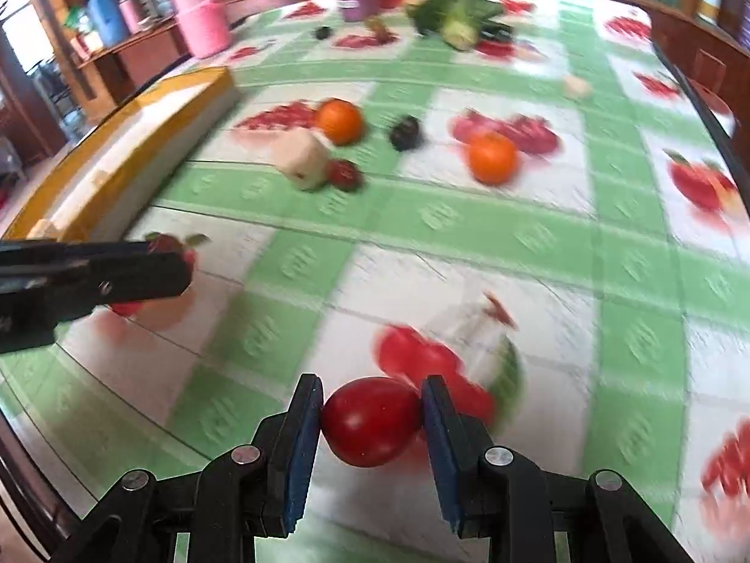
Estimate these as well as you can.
Sorting items by how far they are from the camera, farthest first, does the red tomato near (371, 418) come after the orange near (493, 155)? Answer: yes
If a grayscale depth render shows close things white and distant things black, which would be whiter, the orange near (493, 155) or the red tomato near (371, 418)? Answer: the red tomato
If the arm picks up the red tomato near (371, 418) and sets it down on the orange near (493, 155), is its sideways motion in the image leftward? Answer: no
An arrow in the image starts at the red tomato near (371, 418) and ends at the orange near (493, 155). Ignoring vertical movement, which way does it point, left or right? Answer: right
